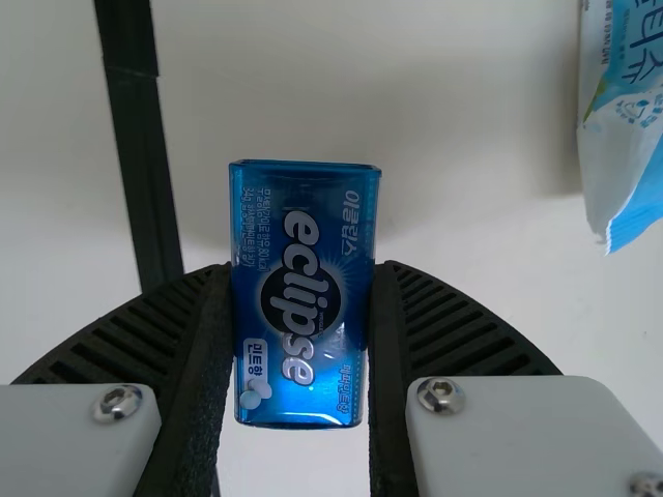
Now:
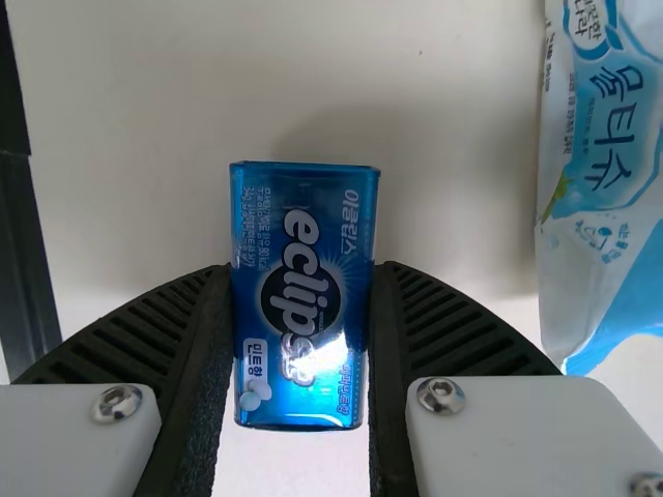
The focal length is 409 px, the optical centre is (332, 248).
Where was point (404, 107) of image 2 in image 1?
[466, 33]
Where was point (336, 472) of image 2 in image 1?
hidden
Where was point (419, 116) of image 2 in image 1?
[478, 40]
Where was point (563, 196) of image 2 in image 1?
[603, 92]
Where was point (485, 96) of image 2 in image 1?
[532, 23]
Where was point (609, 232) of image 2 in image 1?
[646, 102]
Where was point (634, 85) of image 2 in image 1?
out of view
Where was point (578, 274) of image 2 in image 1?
[620, 147]
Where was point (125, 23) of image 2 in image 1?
out of view
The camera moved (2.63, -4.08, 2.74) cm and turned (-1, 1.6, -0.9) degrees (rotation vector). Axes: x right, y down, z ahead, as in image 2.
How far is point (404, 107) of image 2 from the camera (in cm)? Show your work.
Match in image 1: (466, 33)
Lens distortion: small
Without the rotation = (466, 33) rotated by (1, -1.6, 0.9) degrees = (458, 28)
Parallax in y = 28 − 107 = -79 px
Pixels from centre = 28 − 248 = -220 px
Depth = (focal length × move down − pixels from centre × move ahead) ÷ parallax = (409 × (-4.08) − (-220) × 2.74) ÷ (-79) = (-1668.72 − (-602.8)) ÷ (-79) = -1065.92 ÷ (-79) = 13.5 cm
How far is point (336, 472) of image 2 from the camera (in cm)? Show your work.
Match in image 1: hidden, so can't triangulate
Depth ≈ 14.9 cm
